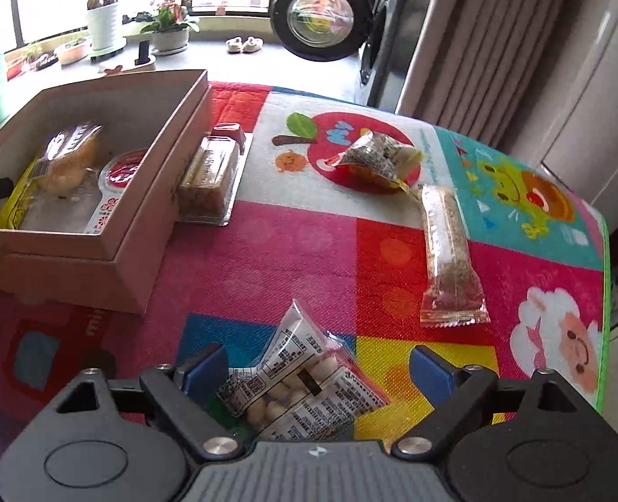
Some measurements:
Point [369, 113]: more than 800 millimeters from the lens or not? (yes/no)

no

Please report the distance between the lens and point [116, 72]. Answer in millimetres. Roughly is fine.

804 millimeters

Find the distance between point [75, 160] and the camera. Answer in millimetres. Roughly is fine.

211 millimeters

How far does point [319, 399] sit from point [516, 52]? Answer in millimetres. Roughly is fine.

786 millimeters

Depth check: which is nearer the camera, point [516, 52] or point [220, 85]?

point [220, 85]

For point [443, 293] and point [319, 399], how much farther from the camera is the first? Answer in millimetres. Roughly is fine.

81 millimeters

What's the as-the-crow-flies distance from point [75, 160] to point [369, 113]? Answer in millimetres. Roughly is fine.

307 millimeters

